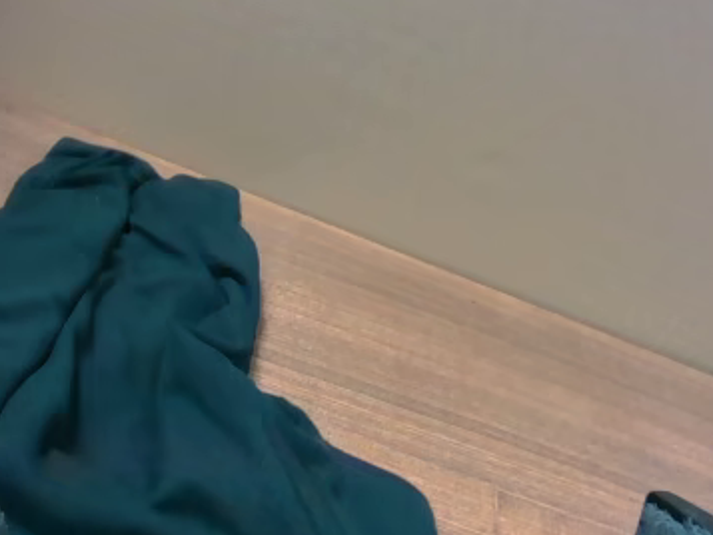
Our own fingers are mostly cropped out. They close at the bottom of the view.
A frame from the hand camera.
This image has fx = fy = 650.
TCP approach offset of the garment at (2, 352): 19.2 centimetres
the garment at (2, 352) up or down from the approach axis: Down
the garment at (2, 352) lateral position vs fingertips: Left 15.4 centimetres
